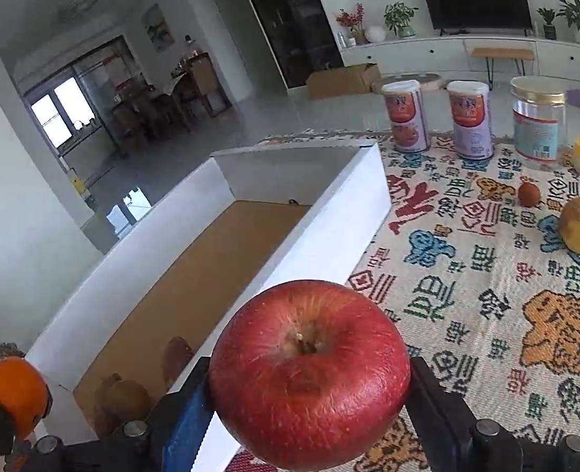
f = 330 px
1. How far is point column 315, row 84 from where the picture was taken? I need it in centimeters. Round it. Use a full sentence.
In camera coordinates, point column 315, row 84 has a depth of 290 centimeters.
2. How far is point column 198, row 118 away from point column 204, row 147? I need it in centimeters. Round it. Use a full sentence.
The distance of point column 198, row 118 from point column 204, row 147 is about 146 centimeters.
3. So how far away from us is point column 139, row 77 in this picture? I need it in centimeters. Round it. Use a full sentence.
From the viewpoint of this photo, point column 139, row 77 is 483 centimeters away.
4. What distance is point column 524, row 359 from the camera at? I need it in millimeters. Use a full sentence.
The distance between the lens and point column 524, row 359 is 211 millimeters.
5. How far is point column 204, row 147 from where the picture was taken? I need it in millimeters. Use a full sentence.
Seen from the camera, point column 204, row 147 lies at a depth of 3153 millimeters.
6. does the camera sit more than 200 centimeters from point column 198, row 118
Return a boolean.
True
